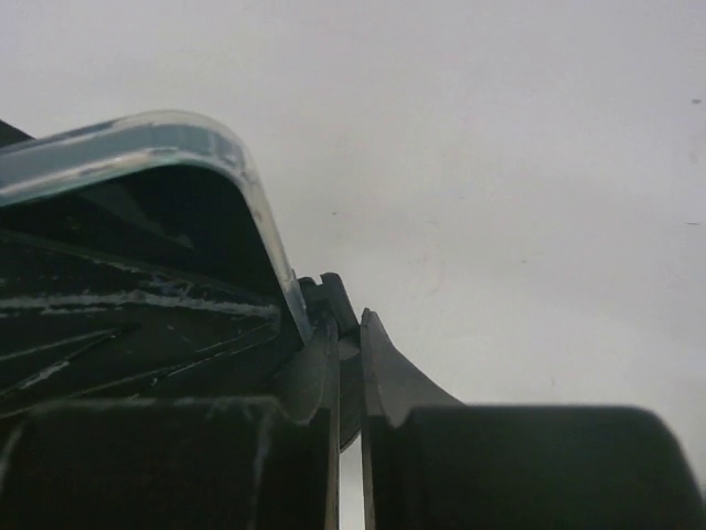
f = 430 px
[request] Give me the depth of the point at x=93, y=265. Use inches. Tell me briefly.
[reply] From the lens, the point at x=93, y=265 is about 3.3in away.
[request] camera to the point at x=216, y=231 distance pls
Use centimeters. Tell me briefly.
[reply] The depth of the point at x=216, y=231 is 10.0cm.
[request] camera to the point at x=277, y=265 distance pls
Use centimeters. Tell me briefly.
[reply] The point at x=277, y=265 is at a depth of 11.9cm.
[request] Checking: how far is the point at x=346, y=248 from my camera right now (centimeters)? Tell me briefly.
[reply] The range from the camera to the point at x=346, y=248 is 37.5cm.
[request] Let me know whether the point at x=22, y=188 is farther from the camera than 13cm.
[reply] no
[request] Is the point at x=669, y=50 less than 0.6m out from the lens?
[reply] yes
